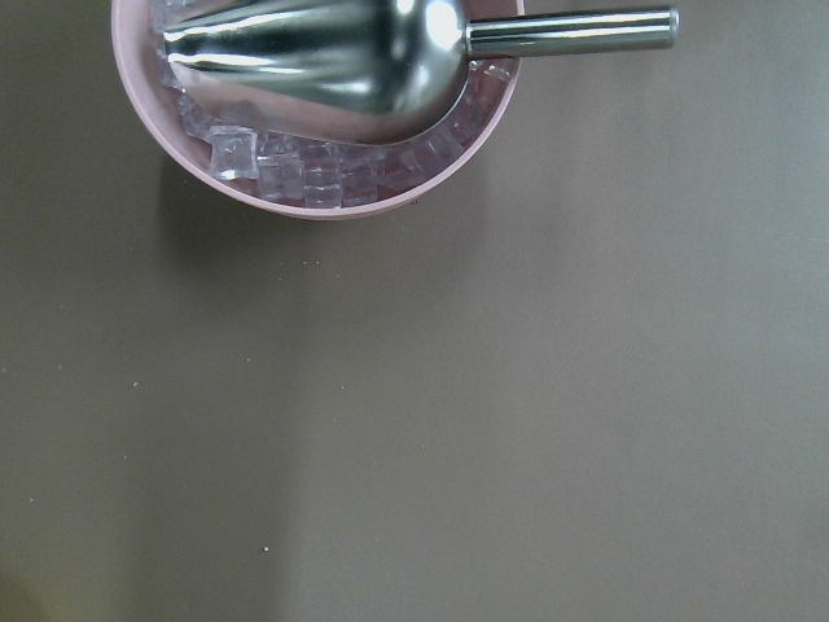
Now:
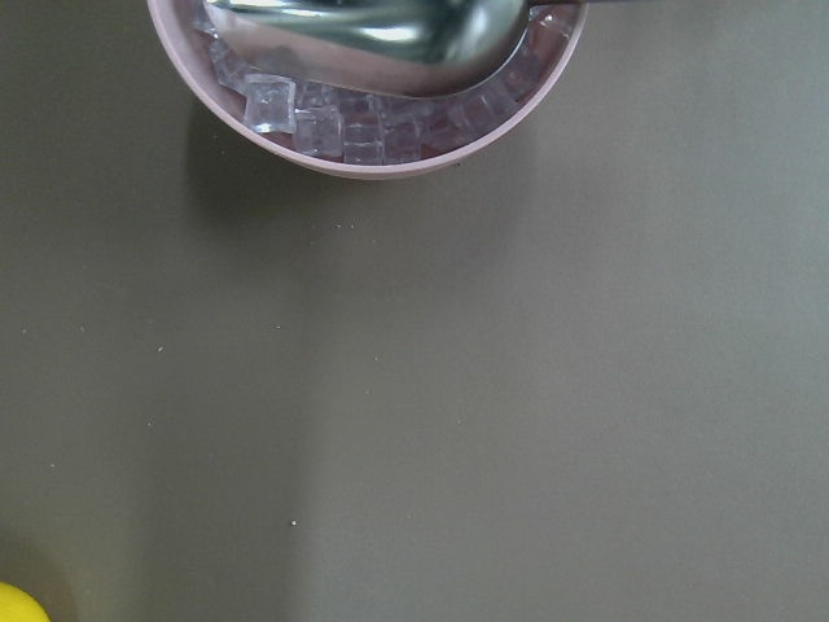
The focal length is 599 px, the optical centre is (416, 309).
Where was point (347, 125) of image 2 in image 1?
[308, 169]
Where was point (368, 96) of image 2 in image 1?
[326, 144]
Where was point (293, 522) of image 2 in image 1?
[265, 548]
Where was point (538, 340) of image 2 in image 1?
[496, 364]
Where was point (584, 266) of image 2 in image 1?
[537, 293]
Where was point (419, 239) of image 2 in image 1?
[380, 272]
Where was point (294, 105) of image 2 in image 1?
[257, 153]
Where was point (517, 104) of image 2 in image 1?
[463, 147]
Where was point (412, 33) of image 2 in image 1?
[362, 86]
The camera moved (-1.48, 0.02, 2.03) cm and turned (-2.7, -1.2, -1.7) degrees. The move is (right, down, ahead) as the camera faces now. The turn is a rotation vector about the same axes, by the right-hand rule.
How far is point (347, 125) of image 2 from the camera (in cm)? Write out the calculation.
In image 1: (308, 169)
Lens distortion: small
With the camera's turn undone = (308, 169) rotated by (2.7, 1.2, 1.7) degrees = (324, 136)
Disparity in x = 324 - 347 = -23 px
Pixels from centre = 324 - 416 = -92 px
Depth = (focal length · move right - pixels from centre · move ahead) / disparity = (599 · (-1.48) - (-92) · 2.03) / (-23) = (-886.52 - (-186.76)) / (-23) = -699.76 / (-23) = 30.4 cm
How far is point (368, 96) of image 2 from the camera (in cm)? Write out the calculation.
In image 1: (326, 144)
Lens distortion: small
With the camera's turn undone = (326, 144) rotated by (2.7, 1.2, 1.7) degrees = (343, 111)
Disparity in x = 343 - 368 = -25 px
Pixels from centre = 343 - 416 = -73 px
Depth = (focal length · move right - pixels from centre · move ahead) / disparity = (599 · (-1.48) - (-73) · 2.03) / (-25) = (-886.52 - (-148.19)) / (-25) = -738.33 / (-25) = 29.5 cm
